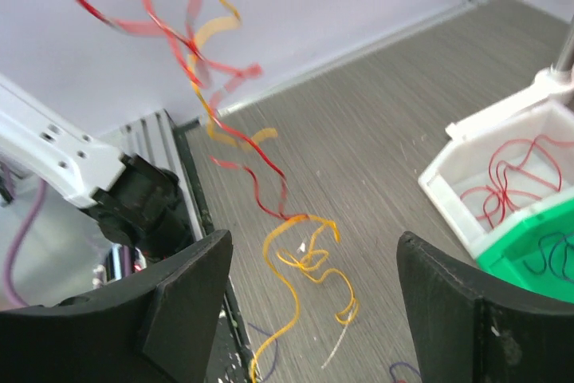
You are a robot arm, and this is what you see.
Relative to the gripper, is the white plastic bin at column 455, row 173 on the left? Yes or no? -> No.
